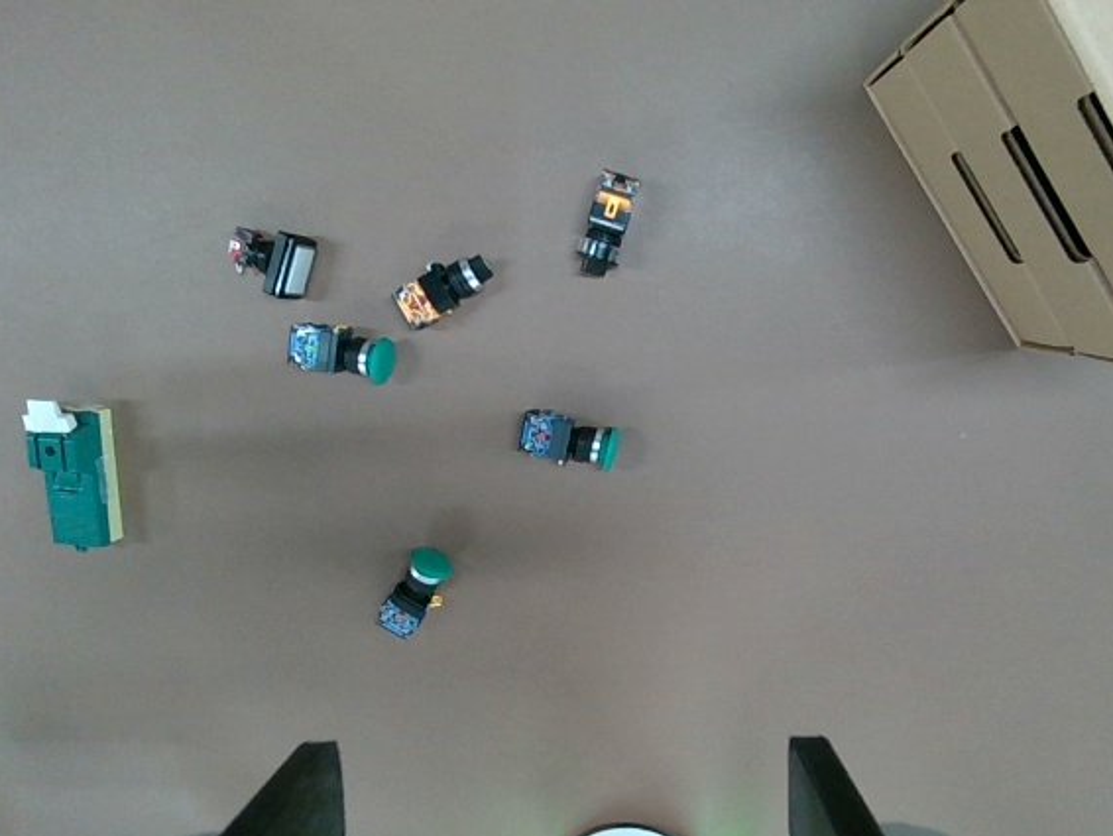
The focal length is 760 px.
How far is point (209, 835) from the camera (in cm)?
76.2
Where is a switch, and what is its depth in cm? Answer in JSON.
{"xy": [71, 475], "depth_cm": 63.3}
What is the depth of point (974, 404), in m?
0.626
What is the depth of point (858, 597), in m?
0.672
